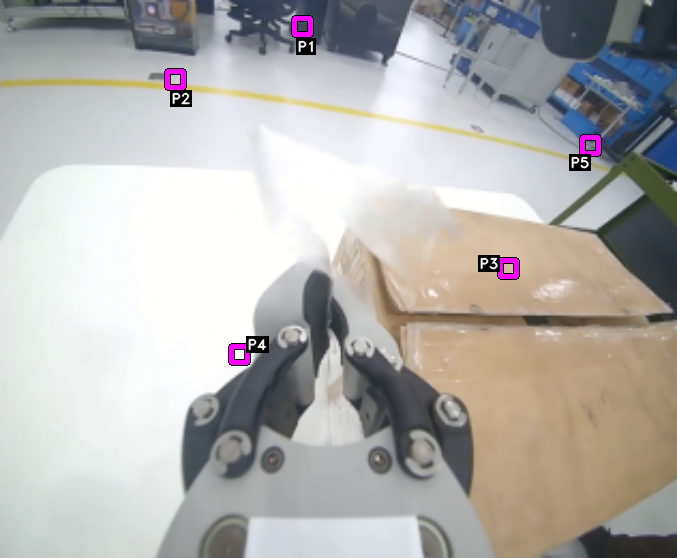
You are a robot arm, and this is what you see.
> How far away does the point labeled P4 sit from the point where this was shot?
Roughly 27.9 cm.
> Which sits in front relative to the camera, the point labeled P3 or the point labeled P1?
The point labeled P3.
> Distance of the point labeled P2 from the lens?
Roughly 171.3 cm.
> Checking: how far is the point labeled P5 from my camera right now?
Roughly 350.1 cm.
